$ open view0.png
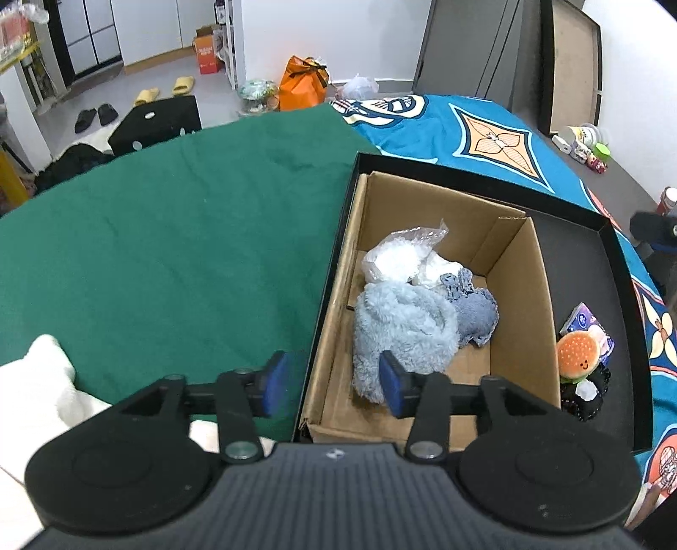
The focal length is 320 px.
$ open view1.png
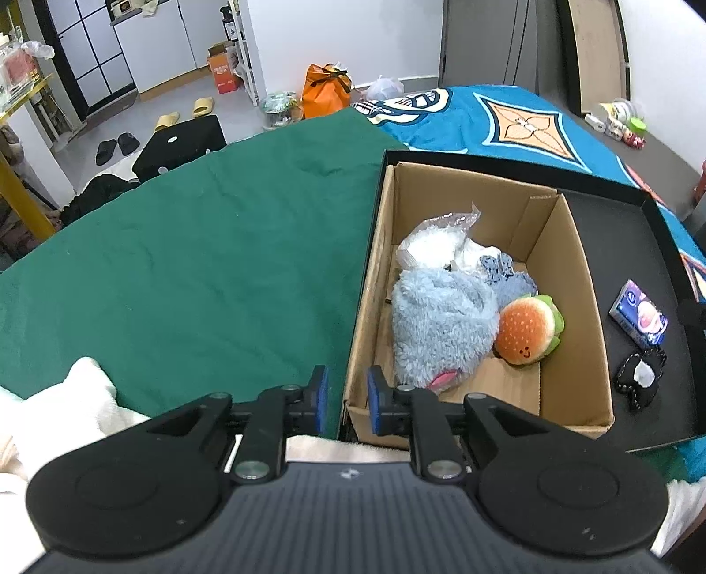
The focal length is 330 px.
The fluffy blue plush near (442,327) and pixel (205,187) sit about 38.3 centimeters from each other.
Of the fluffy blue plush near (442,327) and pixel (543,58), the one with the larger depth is pixel (543,58).
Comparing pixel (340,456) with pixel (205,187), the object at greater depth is pixel (205,187).
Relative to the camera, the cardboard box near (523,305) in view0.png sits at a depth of 22.2 centimeters.
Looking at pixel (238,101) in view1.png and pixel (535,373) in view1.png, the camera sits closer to pixel (535,373) in view1.png.
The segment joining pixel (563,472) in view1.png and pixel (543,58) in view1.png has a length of 84.4 centimeters.
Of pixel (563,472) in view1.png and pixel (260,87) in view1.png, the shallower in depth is pixel (563,472) in view1.png.
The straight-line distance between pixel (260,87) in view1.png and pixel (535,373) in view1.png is 151.7 centimeters.
